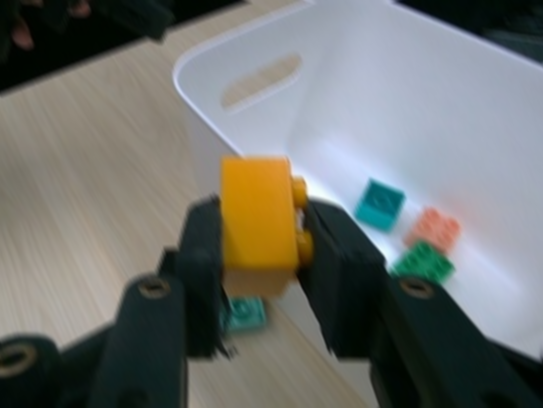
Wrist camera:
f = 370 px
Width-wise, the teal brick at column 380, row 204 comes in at three centimetres.
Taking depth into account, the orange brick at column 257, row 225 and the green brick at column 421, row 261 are twenty-three centimetres apart.
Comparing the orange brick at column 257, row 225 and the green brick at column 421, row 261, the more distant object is the green brick.
